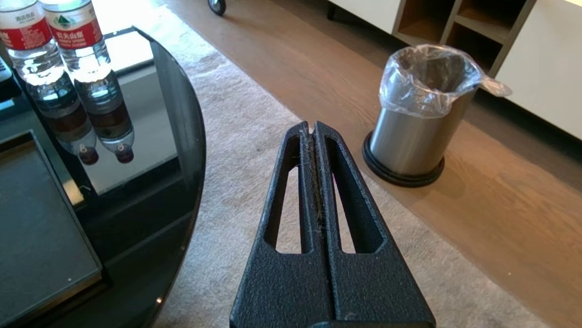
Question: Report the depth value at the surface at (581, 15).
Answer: 35.7 inches.

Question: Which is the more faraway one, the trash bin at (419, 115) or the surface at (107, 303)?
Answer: The trash bin at (419, 115).

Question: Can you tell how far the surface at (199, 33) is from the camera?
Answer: 59.4 inches.

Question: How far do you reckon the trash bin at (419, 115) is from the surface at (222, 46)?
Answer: 35.1 inches.

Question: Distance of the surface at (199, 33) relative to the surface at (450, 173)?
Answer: 41.7 inches.

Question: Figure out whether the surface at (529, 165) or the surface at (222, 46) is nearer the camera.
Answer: The surface at (529, 165).

